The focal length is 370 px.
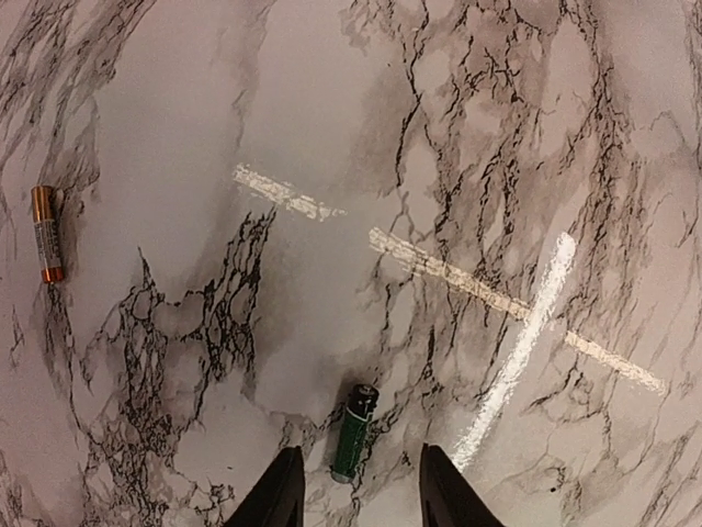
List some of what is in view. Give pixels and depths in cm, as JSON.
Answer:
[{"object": "green battery", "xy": [353, 434], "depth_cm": 13.1}, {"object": "copper battery", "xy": [47, 233], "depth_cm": 12.2}]

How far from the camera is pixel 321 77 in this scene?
0.128m

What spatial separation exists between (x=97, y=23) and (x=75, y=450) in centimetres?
21.4

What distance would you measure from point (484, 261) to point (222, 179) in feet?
0.341

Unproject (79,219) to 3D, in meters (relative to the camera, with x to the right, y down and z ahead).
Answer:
(-0.121, -0.023, 0.129)

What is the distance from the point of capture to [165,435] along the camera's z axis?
0.138m

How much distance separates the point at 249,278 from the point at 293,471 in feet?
0.243

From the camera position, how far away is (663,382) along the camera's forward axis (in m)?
0.145

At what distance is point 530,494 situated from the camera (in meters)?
0.147

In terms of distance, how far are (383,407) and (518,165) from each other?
110 mm

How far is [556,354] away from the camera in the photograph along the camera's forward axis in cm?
14.0

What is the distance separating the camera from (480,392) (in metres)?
0.141

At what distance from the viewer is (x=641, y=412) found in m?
0.146

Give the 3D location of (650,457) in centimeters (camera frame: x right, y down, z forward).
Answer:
(17.0, 10.8, 15.0)

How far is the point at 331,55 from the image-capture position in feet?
0.416
